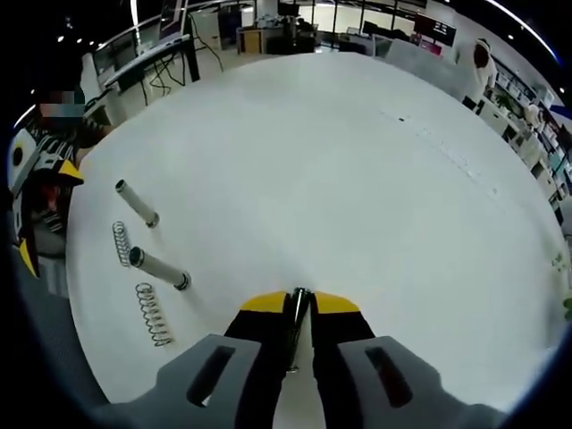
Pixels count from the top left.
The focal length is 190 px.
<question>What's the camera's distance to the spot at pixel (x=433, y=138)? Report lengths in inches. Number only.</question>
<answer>9.9</answer>
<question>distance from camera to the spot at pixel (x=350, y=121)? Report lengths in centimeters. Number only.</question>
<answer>25.2</answer>
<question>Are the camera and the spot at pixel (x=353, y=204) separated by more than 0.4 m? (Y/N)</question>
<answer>N</answer>
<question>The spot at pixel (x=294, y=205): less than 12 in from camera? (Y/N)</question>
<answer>Y</answer>
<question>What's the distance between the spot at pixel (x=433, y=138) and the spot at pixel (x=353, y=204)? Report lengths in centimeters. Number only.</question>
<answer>24.5</answer>
